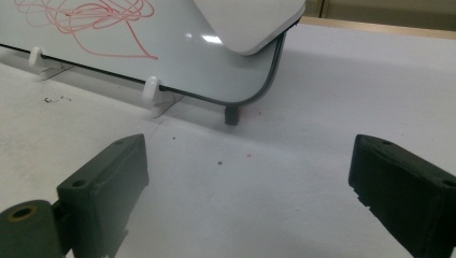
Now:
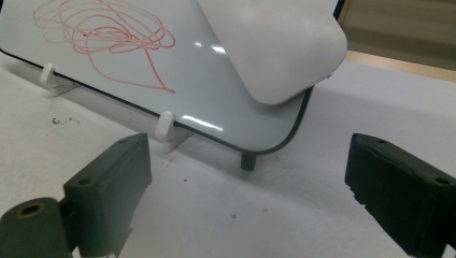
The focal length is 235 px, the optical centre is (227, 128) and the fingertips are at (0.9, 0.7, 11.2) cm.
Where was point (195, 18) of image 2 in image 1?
out of view
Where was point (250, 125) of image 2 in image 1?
[229, 78]
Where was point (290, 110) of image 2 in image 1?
[265, 60]
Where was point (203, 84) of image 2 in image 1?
[183, 47]
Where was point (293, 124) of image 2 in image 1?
[268, 71]
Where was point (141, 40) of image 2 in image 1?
[122, 12]
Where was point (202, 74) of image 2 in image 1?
[182, 38]
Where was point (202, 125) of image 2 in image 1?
[186, 86]
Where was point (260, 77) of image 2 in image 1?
[233, 29]
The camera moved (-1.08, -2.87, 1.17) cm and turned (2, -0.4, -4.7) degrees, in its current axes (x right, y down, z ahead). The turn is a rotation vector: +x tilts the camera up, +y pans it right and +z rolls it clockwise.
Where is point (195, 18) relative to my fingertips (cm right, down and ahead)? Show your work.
In image 1: out of view, so can't triangulate
Estimated depth ≈ 19.0 cm
Right of the camera = (x - centre x) * depth / focal length = (195 - 227) * 19.0 / 235 = -2.6 cm
Down from the camera = (y - centre y) * depth / focal length = (18 - 128) * 19.0 / 235 = -8.9 cm
From the fingertips = (right, down, depth) - fingertips = (-2.6, -8.9, 19.0) - (0.9, 0.7, 11.2) = (-3.5, -9.6, 7.8) cm
Is that point where the fingertips would close? no
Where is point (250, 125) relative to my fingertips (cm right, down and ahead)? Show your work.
In image 1: (229, 78)
Lens distortion: small
Corrected for the turn = (229, 78) rotated by (-2, 0.4, 4.7) degrees = (234, 87)
Disparity in y = 87 - 125 = -38 px
Pixels from centre = 87 - 128 = -41 px
Depth = (focal length * move down - pixels from centre * move ahead) / disparity = (235 * (-2.87) - (-41) * 1.17) / (-38) = (-674.45 - (-47.97)) / (-38) = -626.48 / (-38) = 16.5 cm
Right of the camera = (x - centre x) * depth / focal length = (250 - 227) * 16.5 / 235 = 1.6 cm
Down from the camera = (y - centre y) * depth / focal length = (125 - 128) * 16.5 / 235 = -0.2 cm
From the fingertips = (right, down, depth) - fingertips = (1.6, -0.2, 16.5) - (0.9, 0.7, 11.2) = (0.7, -0.9, 5.3) cm
Is that point where the fingertips would close? no
